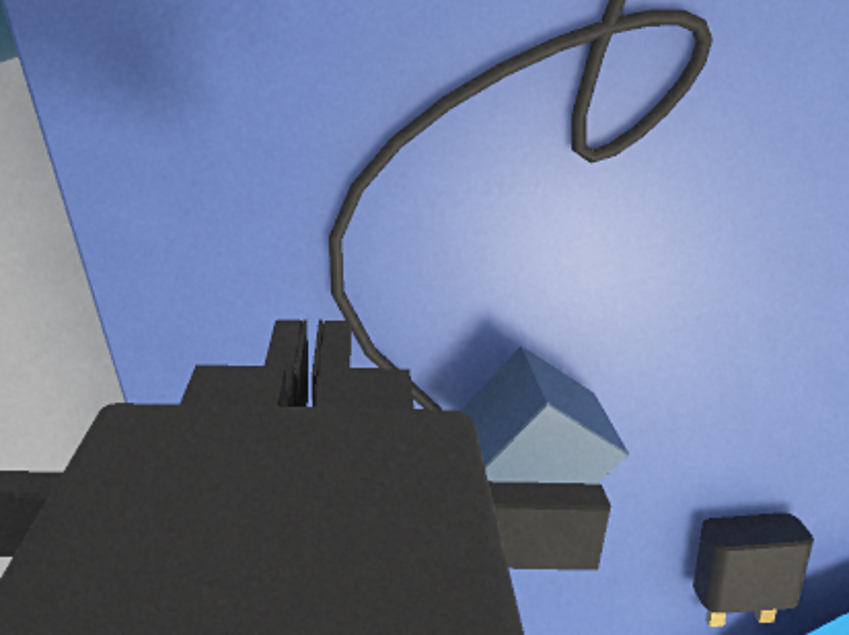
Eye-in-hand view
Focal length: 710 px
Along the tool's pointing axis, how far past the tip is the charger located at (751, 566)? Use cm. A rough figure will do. Around 8 cm
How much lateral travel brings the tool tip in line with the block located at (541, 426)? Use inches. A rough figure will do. Right 3 in
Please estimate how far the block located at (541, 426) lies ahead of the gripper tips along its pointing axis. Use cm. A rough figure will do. Around 6 cm
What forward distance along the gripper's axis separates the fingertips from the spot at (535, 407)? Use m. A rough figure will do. Around 0.06 m
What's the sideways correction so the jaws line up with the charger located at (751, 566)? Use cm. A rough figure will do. Right 17 cm
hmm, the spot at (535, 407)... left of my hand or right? Right
